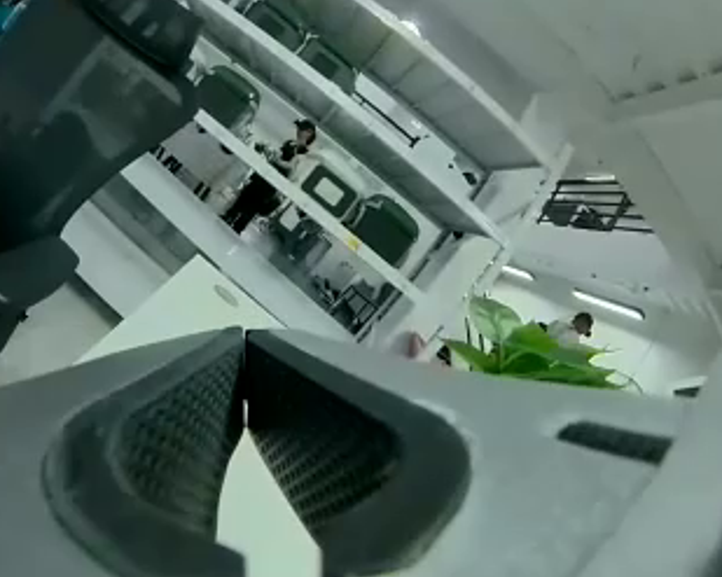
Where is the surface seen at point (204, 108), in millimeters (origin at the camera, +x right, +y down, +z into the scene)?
(-643, -747, 1257)

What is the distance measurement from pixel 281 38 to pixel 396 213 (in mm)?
934

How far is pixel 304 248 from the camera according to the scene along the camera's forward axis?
601.1 cm

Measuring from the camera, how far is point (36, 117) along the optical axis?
457 mm

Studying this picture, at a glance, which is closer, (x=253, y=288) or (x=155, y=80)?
(x=155, y=80)

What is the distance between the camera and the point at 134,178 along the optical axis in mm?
1160

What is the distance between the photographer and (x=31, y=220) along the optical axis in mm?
509

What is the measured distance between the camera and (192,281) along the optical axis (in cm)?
53.8

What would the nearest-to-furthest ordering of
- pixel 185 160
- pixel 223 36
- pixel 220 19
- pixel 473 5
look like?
pixel 220 19
pixel 223 36
pixel 473 5
pixel 185 160

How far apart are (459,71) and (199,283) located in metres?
1.404

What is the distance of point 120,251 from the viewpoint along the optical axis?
1.628 meters

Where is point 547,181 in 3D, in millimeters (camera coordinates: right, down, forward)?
(870, -425, 1589)

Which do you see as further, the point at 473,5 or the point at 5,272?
the point at 473,5

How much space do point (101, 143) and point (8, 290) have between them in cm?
41.3

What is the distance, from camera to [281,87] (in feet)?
5.280

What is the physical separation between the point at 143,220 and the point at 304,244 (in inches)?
168.29

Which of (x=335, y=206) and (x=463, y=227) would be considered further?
(x=463, y=227)

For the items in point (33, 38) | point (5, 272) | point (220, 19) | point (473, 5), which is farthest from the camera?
point (473, 5)

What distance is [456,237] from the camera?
2055 millimetres

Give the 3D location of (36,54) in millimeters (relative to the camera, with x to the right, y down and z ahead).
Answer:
(-680, -460, 419)

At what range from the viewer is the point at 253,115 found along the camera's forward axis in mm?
1378

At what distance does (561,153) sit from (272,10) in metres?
1.497

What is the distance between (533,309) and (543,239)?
1.077 meters
